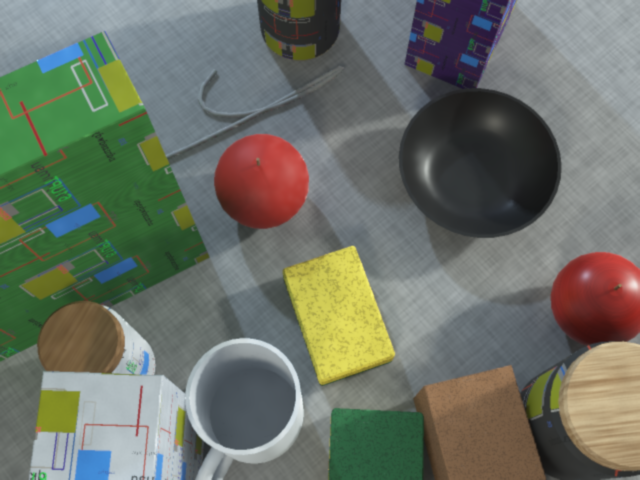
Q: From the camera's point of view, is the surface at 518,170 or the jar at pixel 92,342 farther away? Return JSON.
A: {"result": "surface at 518,170"}
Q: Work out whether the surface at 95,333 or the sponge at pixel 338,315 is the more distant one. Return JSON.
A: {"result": "sponge at pixel 338,315"}
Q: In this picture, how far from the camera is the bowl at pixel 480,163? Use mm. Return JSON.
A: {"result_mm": 725}
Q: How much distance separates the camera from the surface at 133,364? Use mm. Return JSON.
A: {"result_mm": 595}
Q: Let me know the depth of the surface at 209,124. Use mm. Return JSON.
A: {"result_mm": 741}
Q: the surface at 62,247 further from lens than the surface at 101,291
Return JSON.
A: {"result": false}
